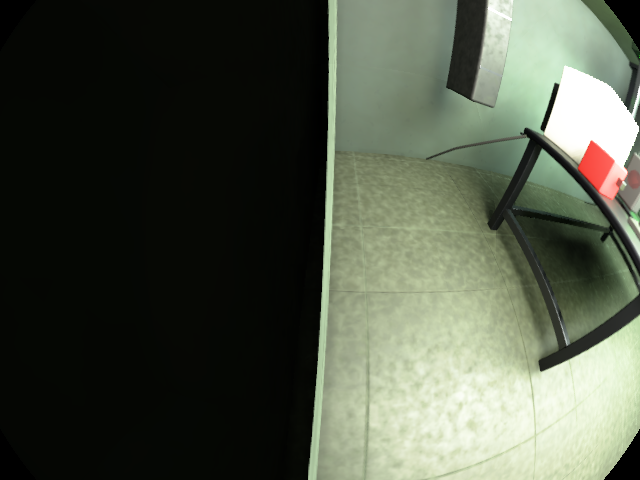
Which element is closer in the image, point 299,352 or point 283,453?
point 283,453

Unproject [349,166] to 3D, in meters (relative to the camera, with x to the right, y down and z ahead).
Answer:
(0.248, -0.617, 1.801)

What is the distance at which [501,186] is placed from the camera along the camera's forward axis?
5.641 ft

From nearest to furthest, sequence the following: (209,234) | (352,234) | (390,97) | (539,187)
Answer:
1. (209,234)
2. (352,234)
3. (390,97)
4. (539,187)

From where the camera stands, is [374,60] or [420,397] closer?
[420,397]

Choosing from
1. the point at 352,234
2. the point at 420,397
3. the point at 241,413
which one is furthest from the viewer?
the point at 352,234

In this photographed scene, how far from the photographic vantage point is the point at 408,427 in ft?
2.006

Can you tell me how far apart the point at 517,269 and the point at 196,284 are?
168.9 centimetres

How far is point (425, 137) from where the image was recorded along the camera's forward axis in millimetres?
1786

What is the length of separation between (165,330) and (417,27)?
83.28 inches

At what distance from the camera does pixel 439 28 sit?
39.49 inches

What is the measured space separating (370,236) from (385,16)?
1.683m

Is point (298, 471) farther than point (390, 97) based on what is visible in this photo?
No

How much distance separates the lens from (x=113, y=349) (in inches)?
3.10

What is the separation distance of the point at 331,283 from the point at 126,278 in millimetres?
1010

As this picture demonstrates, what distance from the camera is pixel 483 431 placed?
523 millimetres

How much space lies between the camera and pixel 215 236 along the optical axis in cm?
21.8

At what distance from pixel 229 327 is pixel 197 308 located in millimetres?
82

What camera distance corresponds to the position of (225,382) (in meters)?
0.222

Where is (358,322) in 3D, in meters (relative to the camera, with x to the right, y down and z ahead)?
(0.171, 0.366, 0.938)

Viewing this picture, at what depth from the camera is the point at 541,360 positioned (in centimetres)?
64.0

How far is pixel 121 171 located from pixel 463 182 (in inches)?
86.87

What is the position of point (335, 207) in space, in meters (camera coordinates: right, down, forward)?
(0.101, -0.212, 1.447)
